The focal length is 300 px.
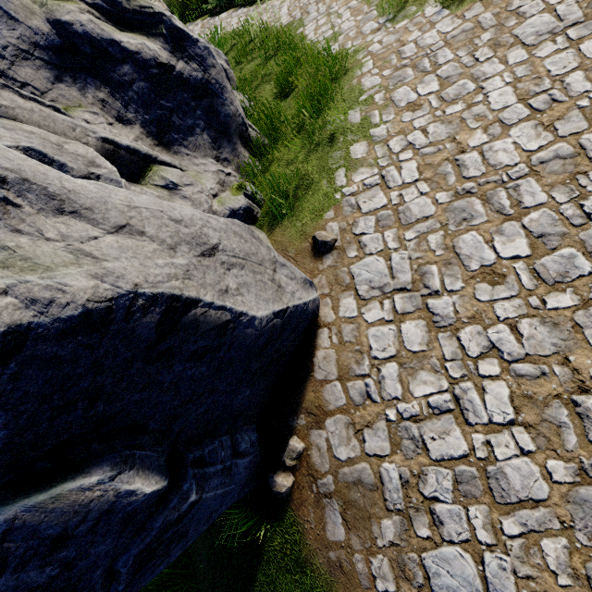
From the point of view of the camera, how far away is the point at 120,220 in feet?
5.43

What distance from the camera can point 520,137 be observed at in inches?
133

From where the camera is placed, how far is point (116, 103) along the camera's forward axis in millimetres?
3553

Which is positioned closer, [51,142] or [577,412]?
[577,412]

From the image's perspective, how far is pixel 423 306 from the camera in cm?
317

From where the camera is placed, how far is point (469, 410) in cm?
274

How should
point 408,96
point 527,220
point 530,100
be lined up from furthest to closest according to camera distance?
point 408,96 → point 530,100 → point 527,220

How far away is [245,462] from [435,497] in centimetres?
175

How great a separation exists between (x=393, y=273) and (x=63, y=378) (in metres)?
3.07

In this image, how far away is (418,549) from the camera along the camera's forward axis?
2.64 meters

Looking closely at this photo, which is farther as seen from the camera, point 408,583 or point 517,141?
point 517,141

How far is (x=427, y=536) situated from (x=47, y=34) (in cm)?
627

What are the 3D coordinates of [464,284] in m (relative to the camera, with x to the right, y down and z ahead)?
(1.76, -0.12, 3.08)

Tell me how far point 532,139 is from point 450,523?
4.02 m

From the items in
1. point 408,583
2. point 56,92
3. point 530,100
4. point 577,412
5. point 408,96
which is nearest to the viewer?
point 577,412

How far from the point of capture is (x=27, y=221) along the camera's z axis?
138cm

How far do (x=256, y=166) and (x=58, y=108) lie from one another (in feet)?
8.40

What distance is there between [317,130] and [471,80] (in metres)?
2.19

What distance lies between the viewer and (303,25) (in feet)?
25.7

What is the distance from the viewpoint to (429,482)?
2719 mm

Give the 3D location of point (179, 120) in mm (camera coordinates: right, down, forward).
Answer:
(-1555, -2348, 3965)

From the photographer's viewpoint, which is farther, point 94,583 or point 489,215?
point 489,215

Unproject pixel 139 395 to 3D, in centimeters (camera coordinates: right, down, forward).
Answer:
(-94, 59, 177)
